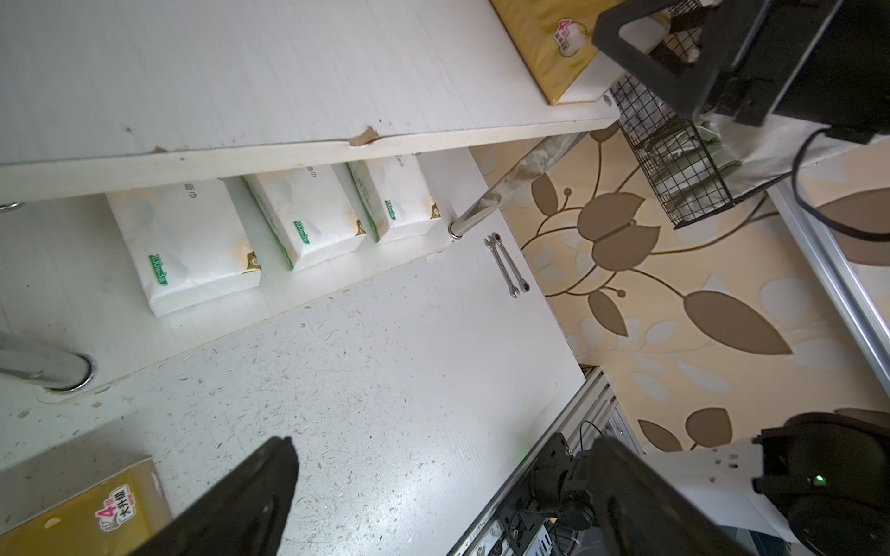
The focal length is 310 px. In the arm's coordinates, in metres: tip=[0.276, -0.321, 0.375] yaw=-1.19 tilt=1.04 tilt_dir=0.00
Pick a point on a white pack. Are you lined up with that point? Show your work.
White pack: pixel (181, 226)
Spot straight below the gripper: (280, 446)
Offset right in the picture ~ -0.133 m
Offset up in the picture ~ 0.165 m
Picture right, in the arm's axes = (cos(yaw), sin(yaw)) = (cos(-1.19), sin(-1.19)) = (0.372, -0.928)
Picture up, in the arm's axes = (-sin(yaw), cos(yaw)) = (0.928, 0.372)
Move = offset right * picture right + offset up * picture up = -0.133 * (0.372, -0.928) + 0.165 * (0.928, 0.372) = (0.104, 0.185) m
New position = tip + move = (0.276, -0.321) + (0.104, 0.185) = (0.380, -0.136) m
Length of the move = sqrt(0.104**2 + 0.185**2) = 0.212 m
Lined up (within 0.02 m)? 0.212 >= 0.02, so no
